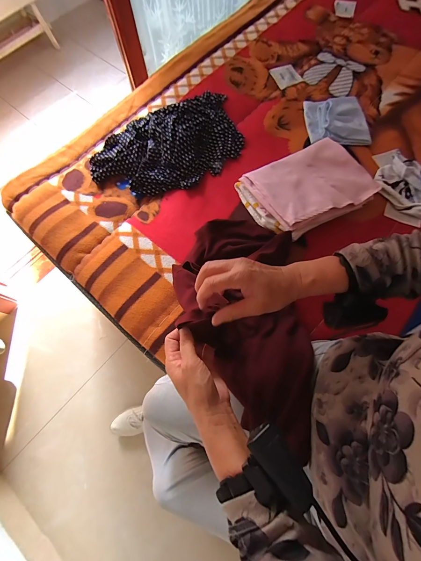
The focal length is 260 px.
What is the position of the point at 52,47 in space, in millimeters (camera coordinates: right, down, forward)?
(-879, -1295, 1457)

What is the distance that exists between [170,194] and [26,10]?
1.72 m

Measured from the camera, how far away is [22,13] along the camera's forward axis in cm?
140.7

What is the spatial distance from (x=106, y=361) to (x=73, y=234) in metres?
0.54

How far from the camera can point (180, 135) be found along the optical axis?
0.61 m

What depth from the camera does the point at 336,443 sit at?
0.984ft

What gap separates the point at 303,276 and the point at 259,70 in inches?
28.64

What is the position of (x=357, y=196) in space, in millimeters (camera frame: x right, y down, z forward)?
(314, -181, 561)

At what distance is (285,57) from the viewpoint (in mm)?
759

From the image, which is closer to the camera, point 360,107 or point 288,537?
point 288,537

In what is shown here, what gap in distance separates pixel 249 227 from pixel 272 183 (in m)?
0.11

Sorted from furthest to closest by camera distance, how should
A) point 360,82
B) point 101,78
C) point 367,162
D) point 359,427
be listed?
point 101,78
point 360,82
point 367,162
point 359,427

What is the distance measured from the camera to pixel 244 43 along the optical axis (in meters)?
0.77

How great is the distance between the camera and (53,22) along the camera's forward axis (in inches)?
54.54

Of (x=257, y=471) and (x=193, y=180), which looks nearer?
(x=257, y=471)

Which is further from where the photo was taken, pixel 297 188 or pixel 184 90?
pixel 184 90

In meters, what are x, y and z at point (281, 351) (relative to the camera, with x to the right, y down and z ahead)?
(0.115, 0.115, 0.427)

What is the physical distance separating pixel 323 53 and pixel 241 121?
0.36 metres

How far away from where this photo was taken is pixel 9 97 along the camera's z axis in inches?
56.47

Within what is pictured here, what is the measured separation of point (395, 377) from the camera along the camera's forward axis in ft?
0.76

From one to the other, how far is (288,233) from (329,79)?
552 millimetres

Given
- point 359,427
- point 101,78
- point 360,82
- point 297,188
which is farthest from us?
point 101,78

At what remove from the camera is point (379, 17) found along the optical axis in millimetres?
792
